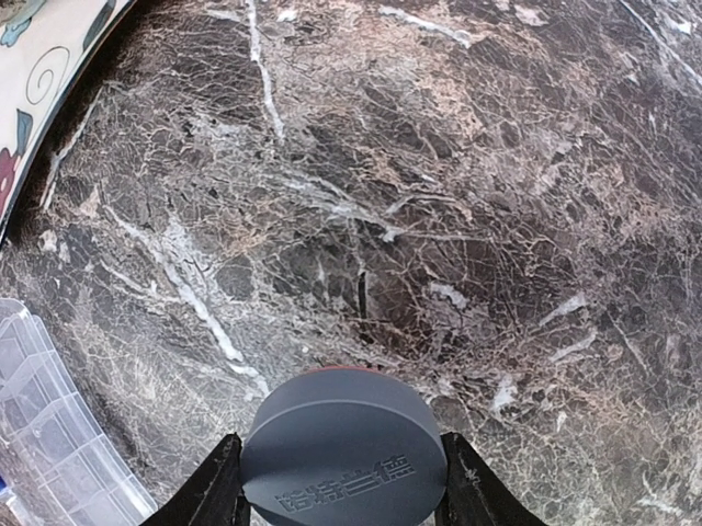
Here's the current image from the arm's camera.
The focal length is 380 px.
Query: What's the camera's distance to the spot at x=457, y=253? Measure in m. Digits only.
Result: 0.134
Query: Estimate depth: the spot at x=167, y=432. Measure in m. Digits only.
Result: 0.146
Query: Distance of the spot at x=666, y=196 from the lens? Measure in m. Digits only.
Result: 0.123
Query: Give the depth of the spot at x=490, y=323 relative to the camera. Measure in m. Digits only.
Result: 0.132
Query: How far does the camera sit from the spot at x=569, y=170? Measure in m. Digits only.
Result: 0.129
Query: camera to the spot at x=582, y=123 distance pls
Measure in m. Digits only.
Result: 0.128
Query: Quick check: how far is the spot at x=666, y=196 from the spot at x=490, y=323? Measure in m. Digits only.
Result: 0.105
